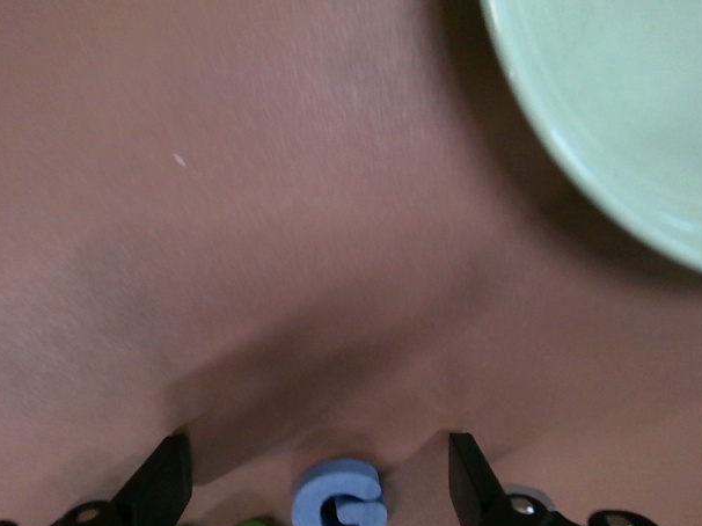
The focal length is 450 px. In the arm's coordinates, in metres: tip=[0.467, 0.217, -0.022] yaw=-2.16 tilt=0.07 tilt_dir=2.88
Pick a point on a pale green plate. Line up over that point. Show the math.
Pale green plate: at (613, 78)
Spot straight below the gripper: (319, 443)
Error right in the picture ~ 0.087 m
Error up in the picture ~ 0.120 m
Picture right, in the arm's axes = (cos(yaw), sin(yaw)) = (cos(-2.16), sin(-2.16)) = (-0.556, -0.831)
Picture up, in the arm's axes = (-sin(yaw), cos(yaw)) = (0.831, -0.556)
Move = error right * picture right + error up * picture up = 0.087 * (-0.556, -0.831) + 0.120 * (0.831, -0.556) = (0.051, -0.139) m
Target = tip + move = (0.467, 0.217) + (0.051, -0.139) = (0.518, 0.078) m
Length of the move = sqrt(0.051**2 + (-0.139)**2) = 0.148 m
Lined up already (within 0.02 m)? 0.148 >= 0.02, so no
